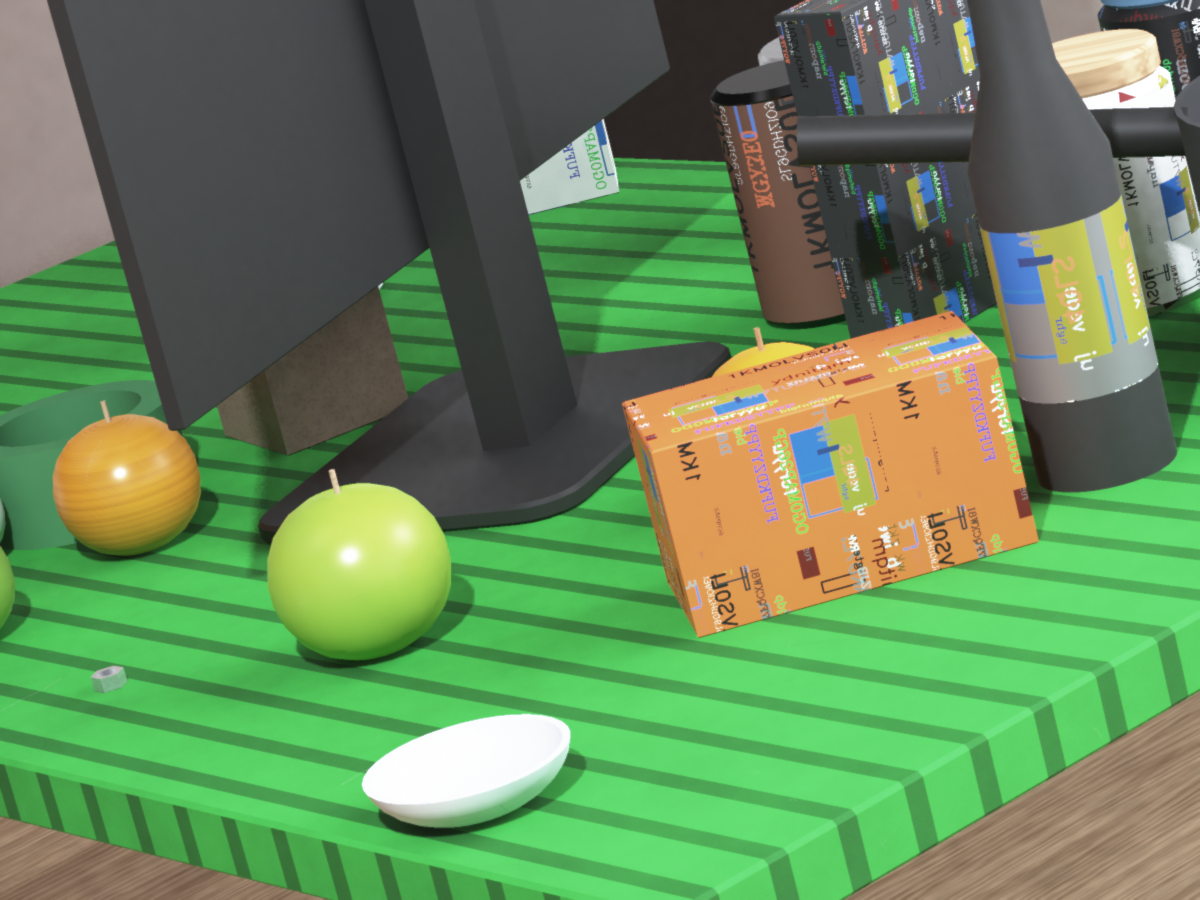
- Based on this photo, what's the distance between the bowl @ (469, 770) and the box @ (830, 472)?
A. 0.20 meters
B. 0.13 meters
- A. 0.20 meters
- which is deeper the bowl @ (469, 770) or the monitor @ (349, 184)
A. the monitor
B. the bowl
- A. the monitor
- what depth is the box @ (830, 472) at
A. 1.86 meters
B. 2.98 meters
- A. 1.86 meters
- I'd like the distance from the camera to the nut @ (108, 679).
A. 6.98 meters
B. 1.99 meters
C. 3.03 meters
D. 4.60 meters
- B. 1.99 meters
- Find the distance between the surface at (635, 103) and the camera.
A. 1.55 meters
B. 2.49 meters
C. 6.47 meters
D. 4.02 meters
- D. 4.02 meters
